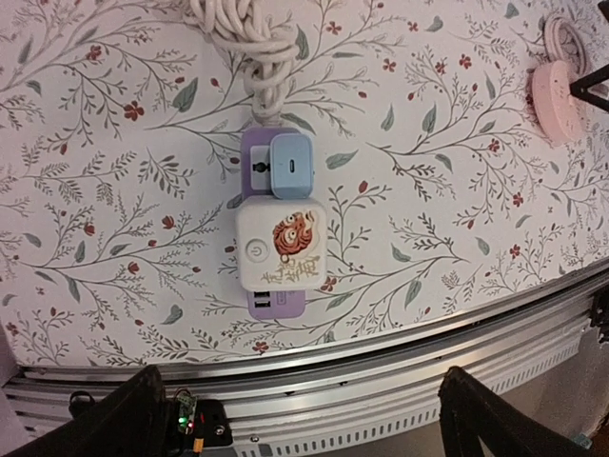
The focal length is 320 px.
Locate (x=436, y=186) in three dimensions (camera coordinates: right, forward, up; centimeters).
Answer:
(13.4, 30.3, 3.7)

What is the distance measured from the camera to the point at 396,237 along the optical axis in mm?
306

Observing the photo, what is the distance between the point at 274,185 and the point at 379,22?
0.658 ft

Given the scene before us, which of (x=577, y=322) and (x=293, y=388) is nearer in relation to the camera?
(x=293, y=388)

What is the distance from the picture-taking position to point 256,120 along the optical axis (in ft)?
0.877

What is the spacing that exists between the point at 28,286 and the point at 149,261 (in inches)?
6.18

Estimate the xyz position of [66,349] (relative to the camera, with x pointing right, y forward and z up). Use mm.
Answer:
(-260, 275, -139)

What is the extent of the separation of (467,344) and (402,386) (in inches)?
3.85

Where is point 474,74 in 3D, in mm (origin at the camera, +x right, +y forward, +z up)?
(185, 289, 159)

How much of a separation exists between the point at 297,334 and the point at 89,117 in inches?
11.32

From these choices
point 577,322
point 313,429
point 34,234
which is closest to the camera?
point 34,234

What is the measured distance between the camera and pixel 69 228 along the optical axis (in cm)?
25.6

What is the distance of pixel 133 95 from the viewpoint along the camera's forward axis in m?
0.246

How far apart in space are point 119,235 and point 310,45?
0.245 metres

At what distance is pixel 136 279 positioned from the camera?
0.275 metres

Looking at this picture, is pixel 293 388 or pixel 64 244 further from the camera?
pixel 293 388

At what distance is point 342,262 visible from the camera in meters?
0.302

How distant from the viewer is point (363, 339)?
1.059ft

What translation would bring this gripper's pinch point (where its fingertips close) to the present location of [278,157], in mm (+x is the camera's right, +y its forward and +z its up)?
(-15, 112, 95)

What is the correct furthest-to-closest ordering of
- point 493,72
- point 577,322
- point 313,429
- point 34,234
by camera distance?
point 577,322 → point 313,429 → point 493,72 → point 34,234

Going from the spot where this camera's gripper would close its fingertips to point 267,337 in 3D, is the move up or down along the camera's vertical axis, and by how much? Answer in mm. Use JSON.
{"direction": "down", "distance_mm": 59}

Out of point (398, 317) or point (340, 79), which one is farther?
point (398, 317)

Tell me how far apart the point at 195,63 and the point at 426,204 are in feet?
0.833

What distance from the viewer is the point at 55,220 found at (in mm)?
252

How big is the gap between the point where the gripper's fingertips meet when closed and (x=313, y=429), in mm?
311

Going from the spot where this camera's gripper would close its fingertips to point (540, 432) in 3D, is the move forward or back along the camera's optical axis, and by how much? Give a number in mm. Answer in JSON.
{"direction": "back", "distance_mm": 42}

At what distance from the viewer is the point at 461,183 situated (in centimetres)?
30.8
